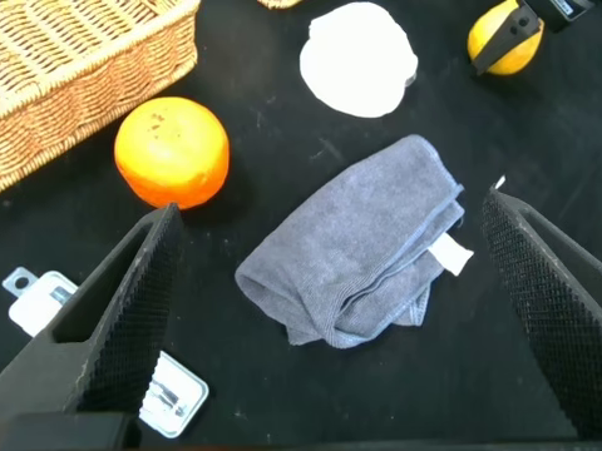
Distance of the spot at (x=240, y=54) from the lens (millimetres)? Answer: About 351 millimetres.
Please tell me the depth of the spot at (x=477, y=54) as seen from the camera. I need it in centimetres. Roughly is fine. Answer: Around 40 centimetres.
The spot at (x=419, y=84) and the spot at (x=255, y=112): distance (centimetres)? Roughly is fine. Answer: Estimated: 17 centimetres.
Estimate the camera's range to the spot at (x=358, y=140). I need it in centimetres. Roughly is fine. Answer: It's roughly 35 centimetres from the lens.
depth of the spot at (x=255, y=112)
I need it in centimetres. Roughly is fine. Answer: The depth is 33 centimetres.
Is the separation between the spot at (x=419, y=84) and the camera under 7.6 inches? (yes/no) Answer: No
